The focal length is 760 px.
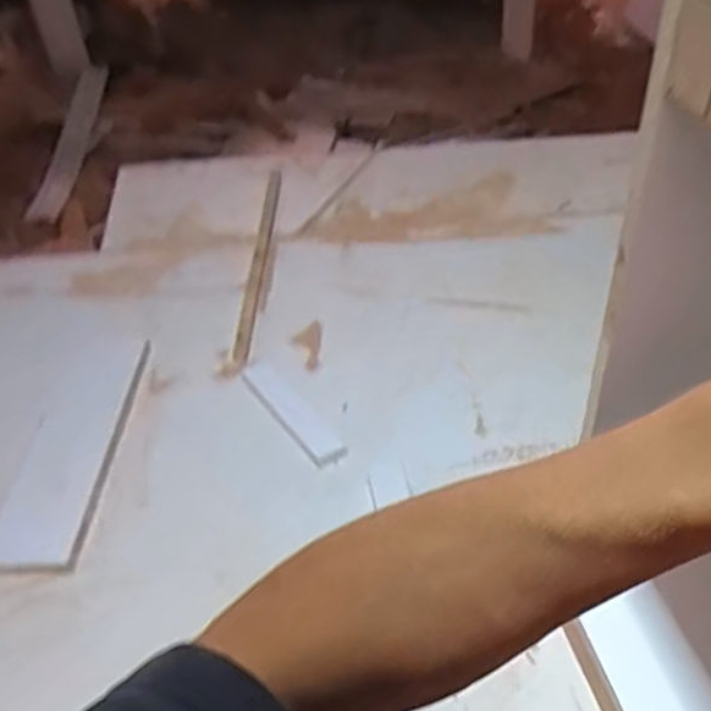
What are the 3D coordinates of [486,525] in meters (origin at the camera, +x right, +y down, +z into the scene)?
(0.048, 0.063, 0.270)

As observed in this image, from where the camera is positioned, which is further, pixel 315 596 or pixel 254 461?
pixel 254 461

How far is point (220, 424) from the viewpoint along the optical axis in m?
0.997

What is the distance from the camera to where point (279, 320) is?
112.7cm

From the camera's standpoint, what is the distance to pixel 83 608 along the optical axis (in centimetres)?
81.7

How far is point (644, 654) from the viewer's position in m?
0.615

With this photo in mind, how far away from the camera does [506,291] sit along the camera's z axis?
117.7 centimetres

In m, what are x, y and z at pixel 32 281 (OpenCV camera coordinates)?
(-0.466, -0.095, 1.249)

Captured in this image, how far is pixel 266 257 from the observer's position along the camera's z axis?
126.2 cm

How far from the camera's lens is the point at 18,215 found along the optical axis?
104.70 inches

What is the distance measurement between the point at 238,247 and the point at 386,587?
3.438 feet

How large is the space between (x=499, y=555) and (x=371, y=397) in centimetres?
74.9

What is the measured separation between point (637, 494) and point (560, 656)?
0.541 metres

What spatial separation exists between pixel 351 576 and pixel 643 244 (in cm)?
30.4

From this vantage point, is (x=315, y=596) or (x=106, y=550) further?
(x=106, y=550)

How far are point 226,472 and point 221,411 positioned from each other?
105 millimetres

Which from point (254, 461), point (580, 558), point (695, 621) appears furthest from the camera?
point (254, 461)

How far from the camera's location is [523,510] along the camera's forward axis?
263mm

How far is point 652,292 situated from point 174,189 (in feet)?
3.453

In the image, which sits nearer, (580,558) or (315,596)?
(580,558)

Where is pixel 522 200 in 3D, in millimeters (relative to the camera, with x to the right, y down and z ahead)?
(306, -271, 1408)

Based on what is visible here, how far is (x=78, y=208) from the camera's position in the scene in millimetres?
2747

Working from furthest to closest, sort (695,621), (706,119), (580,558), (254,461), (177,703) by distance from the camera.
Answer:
(254,461) → (695,621) → (706,119) → (177,703) → (580,558)
